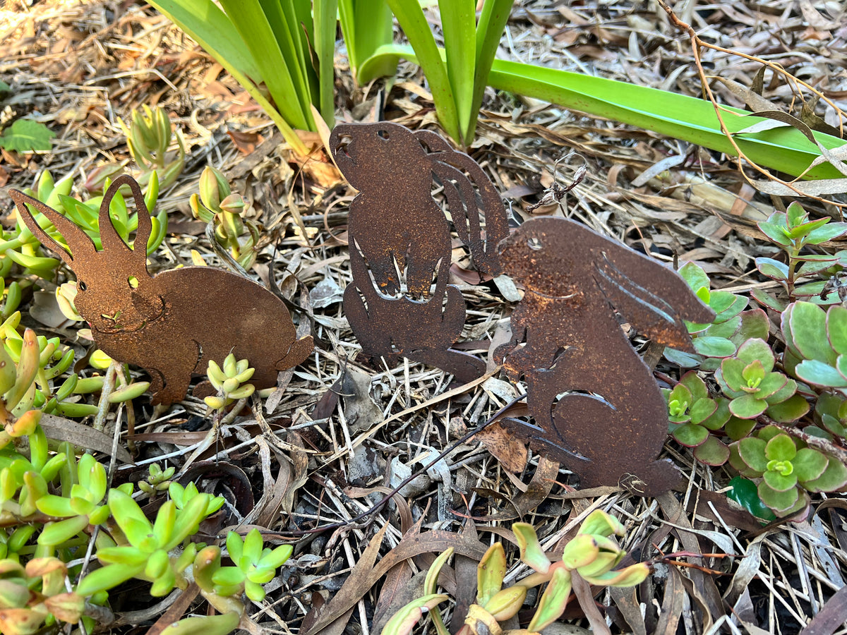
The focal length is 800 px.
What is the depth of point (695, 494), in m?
0.429
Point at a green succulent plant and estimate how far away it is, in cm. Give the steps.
Location: (148, 543)
Edge pixels: (79, 591), (221, 498)
Size in pixels = √((221 - 79)² + (591 - 498)²) = 170 px
True size ≈ 7.4 cm
Distance from the camera = focal length × true size / size in pixels = 800 × 7.4 / 170 = 34.8 cm
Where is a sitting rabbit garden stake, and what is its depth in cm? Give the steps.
Location: (166, 305)
Edge pixels: (12, 196), (284, 369)
Size in pixels = √((284 - 12)² + (369 - 196)²) = 322 px
True size ≈ 18.3 cm
Distance from the camera = focal length × true size / size in pixels = 800 × 18.3 / 322 = 45.5 cm
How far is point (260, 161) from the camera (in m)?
0.618
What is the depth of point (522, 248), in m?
0.390
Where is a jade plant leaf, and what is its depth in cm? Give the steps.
Location: (808, 331)
Edge pixels: (793, 303), (829, 363)
Size in pixels = √((829 - 793)² + (363 - 303)²) = 70 px
True size ≈ 3.4 cm
Distance from the camera = focal length × true size / size in pixels = 800 × 3.4 / 70 = 38.9 cm
